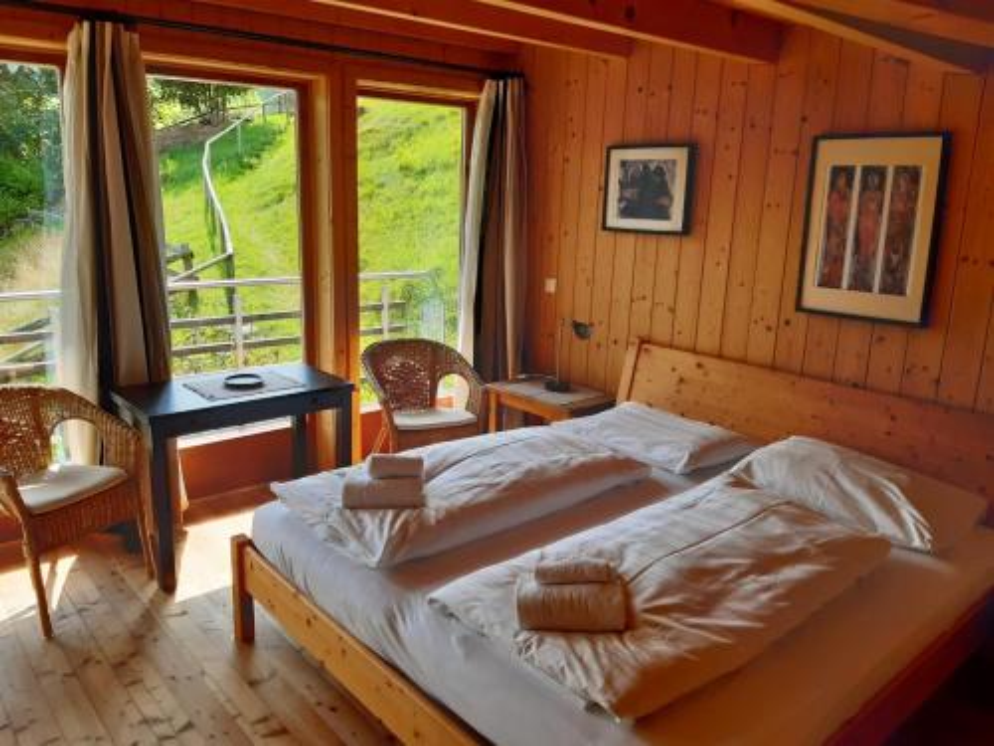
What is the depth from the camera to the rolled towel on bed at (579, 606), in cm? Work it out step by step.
Edge pixels: (515, 606), (630, 609)
Physical size parallel to the image plane ≈ 25.8 cm
Size in the image = √((630 − 515)² + (609 − 606)²) = 115 px
Focal length ≈ 790 px
Depth = focal length × physical size ÷ size in the image = 790 × 25.8 ÷ 115 = 177.2 cm
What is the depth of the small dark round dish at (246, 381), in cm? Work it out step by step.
Edge pixels: (223, 381), (264, 381)
Physical size parallel to the image plane ≈ 17.8 cm
Size in the image = 264 − 223 = 41 px
Depth = focal length × physical size ÷ size in the image = 790 × 17.8 ÷ 41 = 343.0 cm
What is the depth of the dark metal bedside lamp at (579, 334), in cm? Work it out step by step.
Edge pixels: (576, 319), (561, 393)
Physical size parallel to the image plane ≈ 39.9 cm
Size in the image = √((576 − 561)² + (393 − 319)²) = 76 px
Depth = focal length × physical size ÷ size in the image = 790 × 39.9 ÷ 76 = 414.8 cm
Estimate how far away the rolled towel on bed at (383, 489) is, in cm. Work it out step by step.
Edge pixels: (341, 493), (424, 493)
Physical size parallel to the image plane ≈ 24.8 cm
Size in the image = 424 − 341 = 83 px
Depth = focal length × physical size ÷ size in the image = 790 × 24.8 ÷ 83 = 236.0 cm
